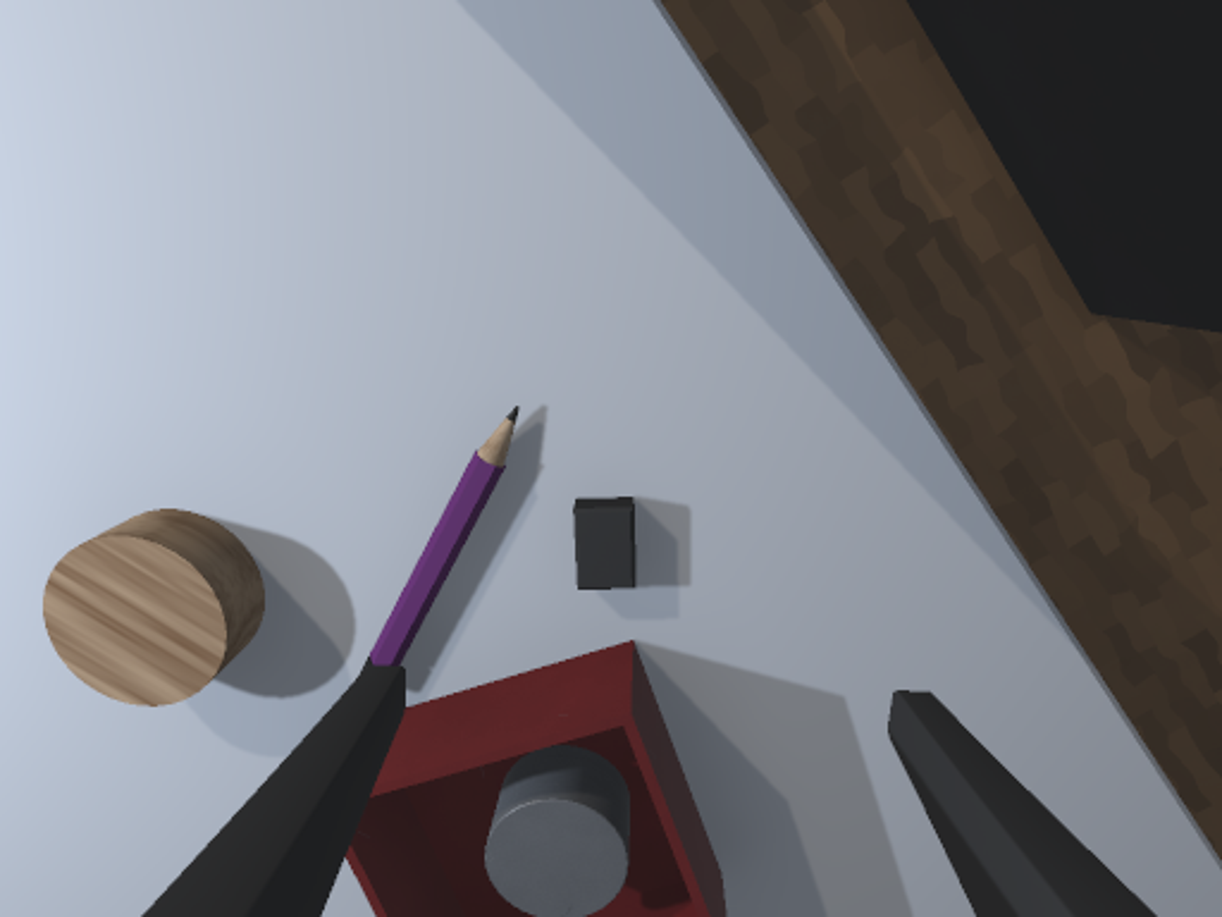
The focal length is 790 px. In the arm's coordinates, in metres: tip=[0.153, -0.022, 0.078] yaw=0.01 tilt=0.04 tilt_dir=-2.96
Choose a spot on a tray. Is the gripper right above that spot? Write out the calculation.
Tray: pixel (504, 717)
Where the gripper would land: (648, 521)
Error right in the image ≈ -0.041 m
Error up in the image ≈ -0.057 m
Image right, in the arm's axes = (cos(yaw), sin(yaw)) = (cos(0.01), sin(0.01)) = (1.000, 0.010)
Image up, in the arm's axes = (-sin(yaw), cos(yaw)) = (-0.010, 1.000)
Move = error right * image right + error up * image up = -0.041 * (1.000, 0.010) + (-0.057) * (-0.010, 1.000) = (-0.040, -0.057) m
Target = tip + move = (0.153, -0.022) + (-0.040, -0.057) = (0.113, -0.079) m
Length of the move = sqrt((-0.040)^2 + (-0.057)^2) = 0.070 m
Lined up (within 0.02 m)? 0.070 >= 0.02, so no
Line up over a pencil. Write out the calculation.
Pencil: pixel (442, 548)
Where the gripper would land: (648, 521)
Error right in the image ≈ -0.063 m
Error up in the image ≈ -0.009 m
Image right, in the arm's axes = (cos(yaw), sin(yaw)) = (cos(0.01), sin(0.01)) = (1.000, 0.010)
Image up, in the arm's axes = (-sin(yaw), cos(yaw)) = (-0.010, 1.000)
Move = error right * image right + error up * image up = -0.063 * (1.000, 0.010) + (-0.009) * (-0.010, 1.000) = (-0.063, -0.010) m
Target = tip + move = (0.153, -0.022) + (-0.063, -0.010) = (0.090, -0.032) m
Length of the move = sqrt((-0.063)^2 + (-0.010)^2) = 0.064 m
Lined up already (within 0.02 m)? 0.064 >= 0.02, so no
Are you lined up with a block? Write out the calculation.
Block: pixel (605, 543)
Where the gripper would land: (648, 521)
Error right in the image ≈ -0.013 m
Error up in the image ≈ -0.004 m
Image right, in the arm's axes = (cos(yaw), sin(yaw)) = (cos(0.01), sin(0.01)) = (1.000, 0.010)
Image up, in the arm's axes = (-sin(yaw), cos(yaw)) = (-0.010, 1.000)
Move = error right * image right + error up * image up = -0.013 * (1.000, 0.010) + (-0.004) * (-0.010, 1.000) = (-0.013, -0.004) m
Target = tip + move = (0.153, -0.022) + (-0.013, -0.004) = (0.140, -0.026) m
Length of the move = sqrt((-0.013)^2 + (-0.004)^2) = 0.014 m
Lined up (within 0.02 m)? 0.014 < 0.02, so yes
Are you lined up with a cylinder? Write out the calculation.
Cylinder: pixel (559, 834)
Where the gripper would land: (648, 521)
Error right in the image ≈ -0.022 m
Error up in the image ≈ -0.092 m
Image right, in the arm's axes = (cos(yaw), sin(yaw)) = (cos(0.01), sin(0.01)) = (1.000, 0.010)
Image up, in the arm's axes = (-sin(yaw), cos(yaw)) = (-0.010, 1.000)
Move = error right * image right + error up * image up = -0.022 * (1.000, 0.010) + (-0.092) * (-0.010, 1.000) = (-0.021, -0.092) m
Target = tip + move = (0.153, -0.022) + (-0.021, -0.092) = (0.132, -0.114) m
Length of the move = sqrt((-0.021)^2 + (-0.092)^2) = 0.094 m
Lined up (within 0.02 m)? 0.094 >= 0.02, so no
